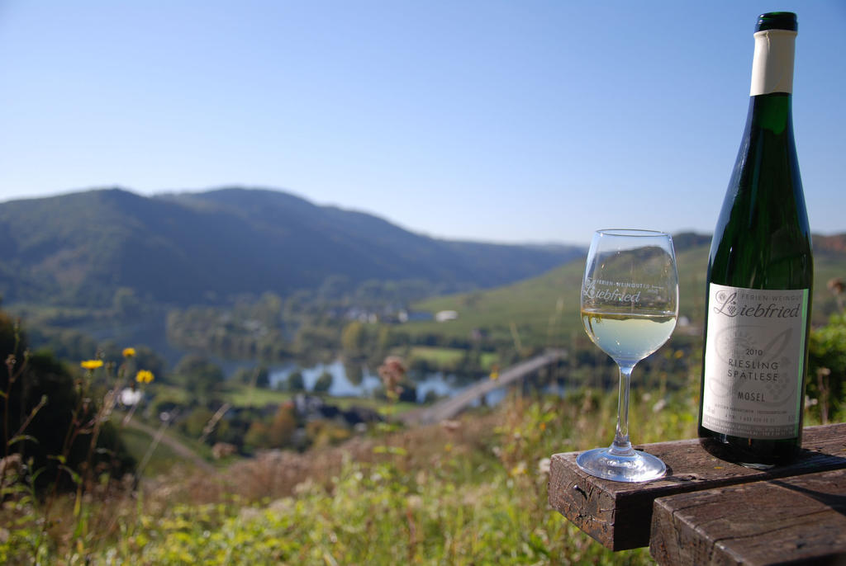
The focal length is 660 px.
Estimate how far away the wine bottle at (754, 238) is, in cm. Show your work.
Opposite edges: (779, 11), (748, 461)
Real size ≈ 34.4 cm
Apparent size = sqrt((779 - 748)^2 + (461 - 11)^2) = 451 px
Distance = focal length * real size / apparent size = 660 * 34.4 / 451 = 50.3 cm
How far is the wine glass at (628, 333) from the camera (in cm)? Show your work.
Opposite edges: (631, 229), (625, 483)
Real size ≈ 19.3 cm
Apparent size = sqrt((631 - 625)^2 + (483 - 229)^2) = 254 px
Distance = focal length * real size / apparent size = 660 * 19.3 / 254 = 50.1 cm
